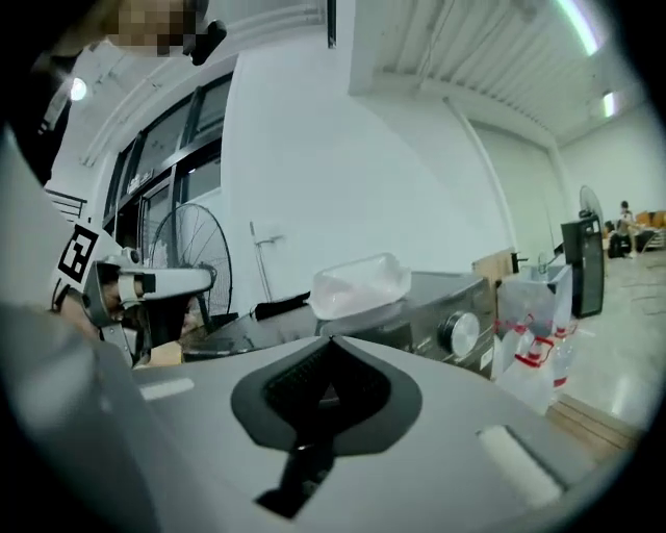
Point column 451, row 305 — depth (inches)? Return JSON.
Answer: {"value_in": 8}
Between point column 278, row 119 and point column 455, row 318, which is nearer the lens? Return JSON.
Answer: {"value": "point column 455, row 318"}
What depth would a depth sensor at the camera report for point column 431, row 336 (inches)? Return JSON.
Answer: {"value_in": 8}
